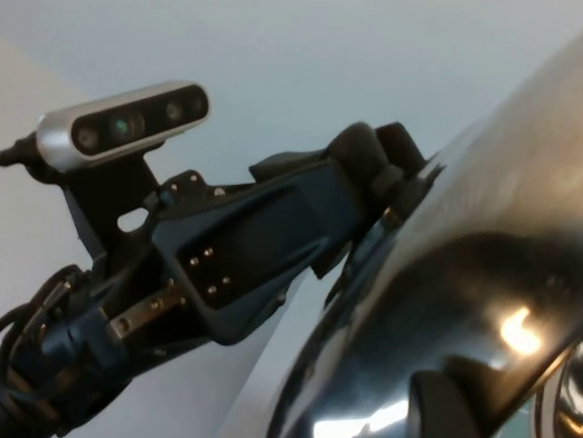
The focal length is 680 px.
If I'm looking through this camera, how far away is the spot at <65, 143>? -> Around 26.3 centimetres
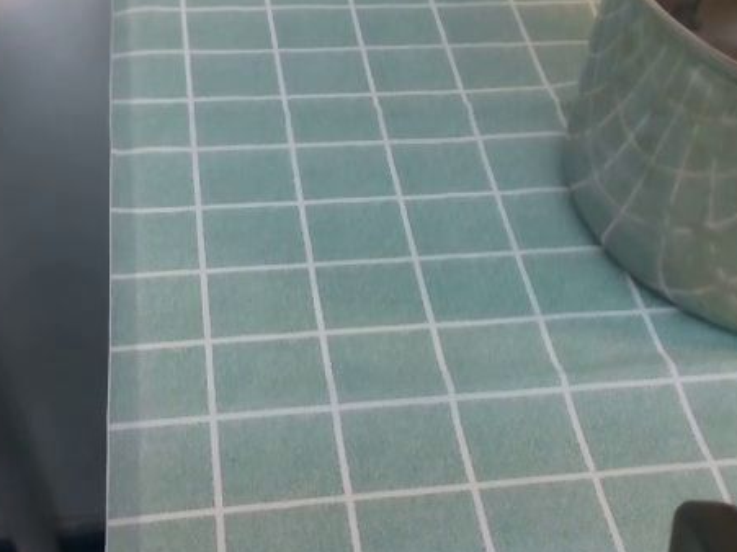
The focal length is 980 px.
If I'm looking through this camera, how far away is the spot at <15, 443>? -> Around 91.9 centimetres
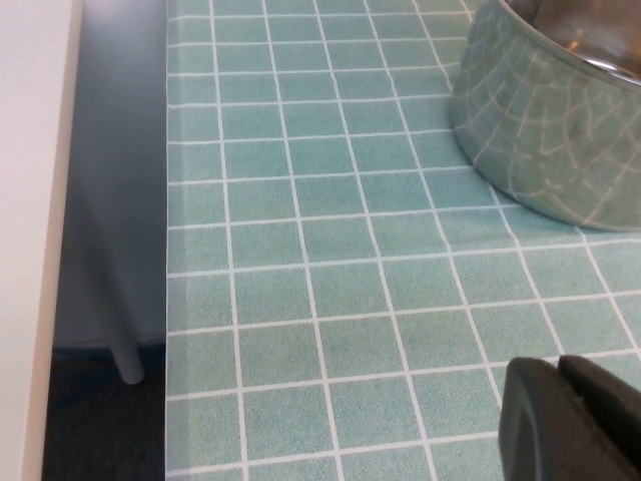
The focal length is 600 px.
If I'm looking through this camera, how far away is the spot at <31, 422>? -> Around 32.0 centimetres
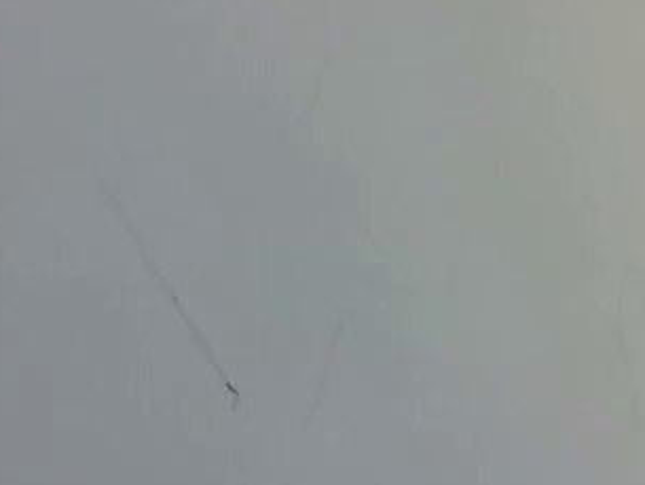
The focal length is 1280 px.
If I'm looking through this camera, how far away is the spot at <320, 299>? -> Around 59.9 centimetres
